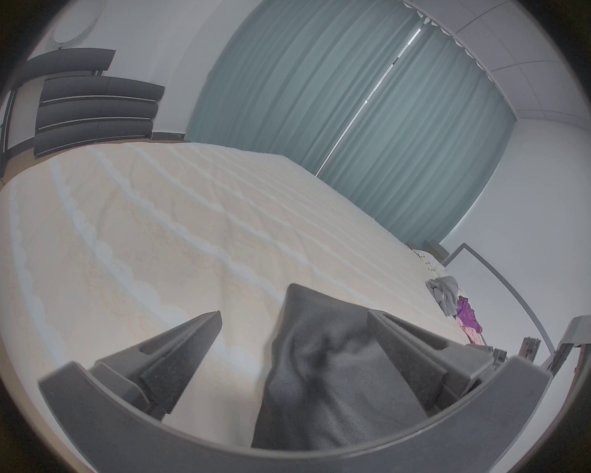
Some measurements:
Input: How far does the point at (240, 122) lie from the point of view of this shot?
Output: About 140.5 centimetres.
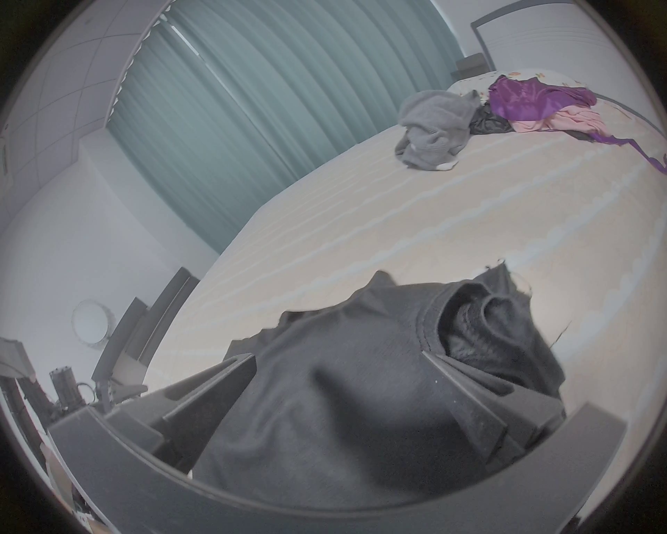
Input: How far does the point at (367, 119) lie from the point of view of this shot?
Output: About 110.3 centimetres.
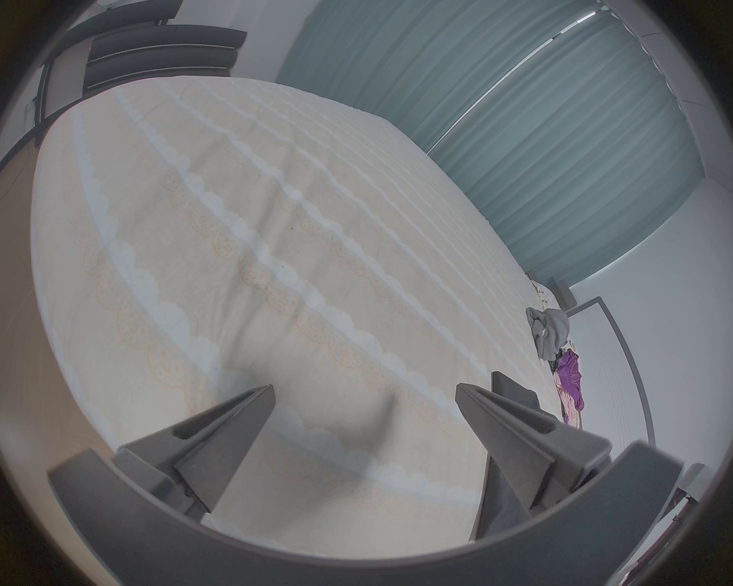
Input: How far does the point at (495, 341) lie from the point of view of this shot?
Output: About 29.5 centimetres.
